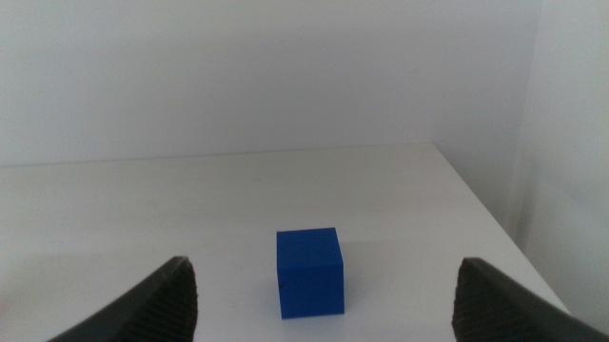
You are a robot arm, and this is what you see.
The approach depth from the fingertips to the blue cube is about 0.180 m.
